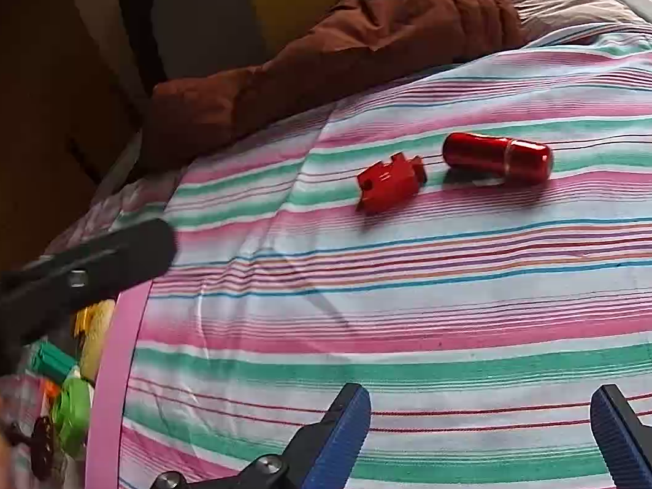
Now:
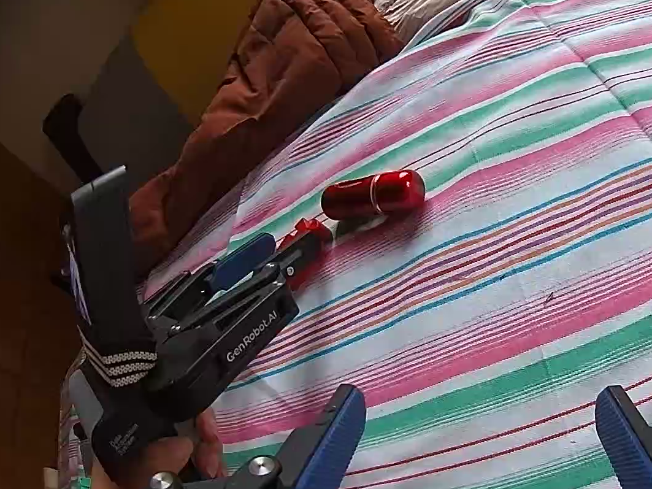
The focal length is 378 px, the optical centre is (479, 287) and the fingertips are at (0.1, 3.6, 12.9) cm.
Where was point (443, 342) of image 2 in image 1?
[553, 305]
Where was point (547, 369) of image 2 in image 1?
[650, 352]
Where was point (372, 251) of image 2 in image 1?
[483, 206]
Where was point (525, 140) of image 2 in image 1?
[647, 161]
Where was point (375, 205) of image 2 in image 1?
[506, 165]
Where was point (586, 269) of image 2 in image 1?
out of view
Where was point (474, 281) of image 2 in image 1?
[591, 261]
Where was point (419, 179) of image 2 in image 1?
[551, 158]
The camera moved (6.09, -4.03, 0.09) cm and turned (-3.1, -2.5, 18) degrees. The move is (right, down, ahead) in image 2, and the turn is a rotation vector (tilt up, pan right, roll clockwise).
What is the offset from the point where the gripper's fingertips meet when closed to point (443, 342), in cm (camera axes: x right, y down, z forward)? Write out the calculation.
Match in image 1: (553, 305)
Lens distortion: small
Corrected for the turn = (553, 305) rotated by (3.1, 2.5, -18) degrees = (569, 258)
Shift in x = 569 - 443 = 126 px
Pixels from centre = 569 - 479 = 90 px
Depth = (focal length × move right - pixels from centre × move ahead) / shift = (378 × 6.09 - 90 × 0.09) / 126 = (2302.02 - 8.1) / 126 = 2293.92 / 126 = 18.2 cm
Right of the camera = (x - centre x) × depth / focal length = (443 - 479) × 18.2 / 378 = -1.7 cm
Down from the camera = (y - centre y) × depth / focal length = (342 - 287) × 18.2 / 378 = 2.6 cm
Offset = (right, down, depth) - fingertips = (-1.7, 2.6, 18.2) - (0.1, 3.6, 12.9) = (-1.8, -1.0, 5.3) cm
Between the fingers? no
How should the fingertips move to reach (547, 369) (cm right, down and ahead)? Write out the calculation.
Match in image 1: (650, 352)
Lens distortion: too large to triangulate
Estimated depth ≈ 15.7 cm
Right of the camera = (x - centre x) × depth / focal length = (547 - 479) × 15.7 / 378 = 2.8 cm
Down from the camera = (y - centre y) × depth / focal length = (369 - 287) × 15.7 / 378 = 3.4 cm
Offset = (right, down, depth) - fingertips = (2.8, 3.4, 15.7) - (0.1, 3.6, 12.9) = (2.7, -0.2, 2.8) cm
Between the fingers? no
